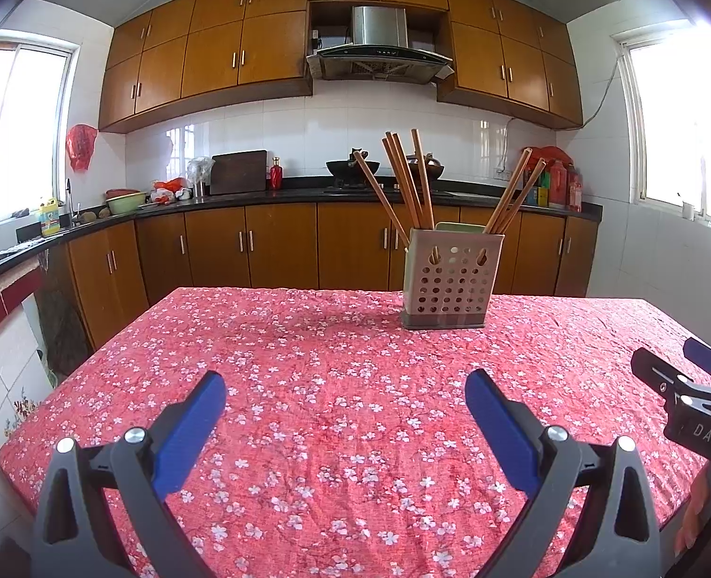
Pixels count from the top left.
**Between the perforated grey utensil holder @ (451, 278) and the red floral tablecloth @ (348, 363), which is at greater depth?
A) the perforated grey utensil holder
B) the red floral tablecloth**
A)

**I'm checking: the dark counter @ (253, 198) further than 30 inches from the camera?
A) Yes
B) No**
A)

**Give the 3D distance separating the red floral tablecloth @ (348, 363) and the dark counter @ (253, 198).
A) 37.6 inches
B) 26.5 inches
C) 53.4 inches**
C)

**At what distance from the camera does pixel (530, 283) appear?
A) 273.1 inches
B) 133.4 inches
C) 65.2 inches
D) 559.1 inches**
C)

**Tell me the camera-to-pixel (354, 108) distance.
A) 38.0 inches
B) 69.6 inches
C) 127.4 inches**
B)

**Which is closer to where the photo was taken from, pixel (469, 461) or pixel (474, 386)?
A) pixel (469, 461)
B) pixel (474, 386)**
B)

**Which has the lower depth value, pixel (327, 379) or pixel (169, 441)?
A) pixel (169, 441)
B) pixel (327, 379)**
A)

